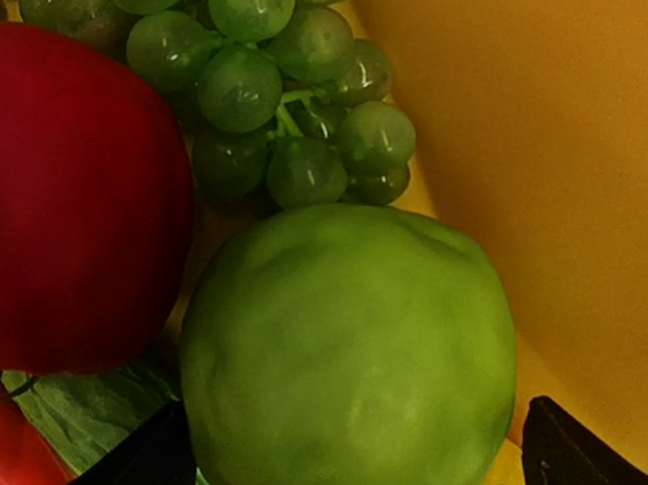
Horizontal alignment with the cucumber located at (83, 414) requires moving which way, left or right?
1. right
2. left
2

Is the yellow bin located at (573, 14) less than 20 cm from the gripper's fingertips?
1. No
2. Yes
2

